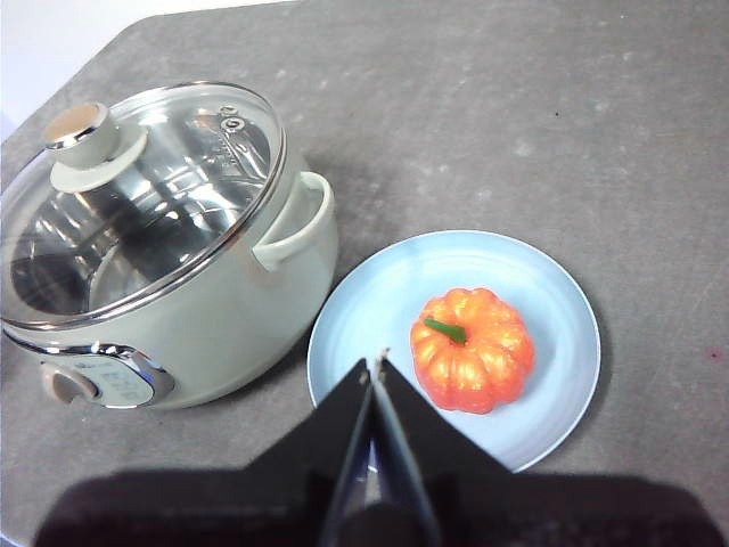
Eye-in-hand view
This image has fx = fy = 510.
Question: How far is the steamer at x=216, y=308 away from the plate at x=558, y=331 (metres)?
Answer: Around 0.231 metres.

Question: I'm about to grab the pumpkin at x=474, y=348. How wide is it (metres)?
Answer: Around 0.074 metres.

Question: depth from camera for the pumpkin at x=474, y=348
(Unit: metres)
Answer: Around 0.312 metres.

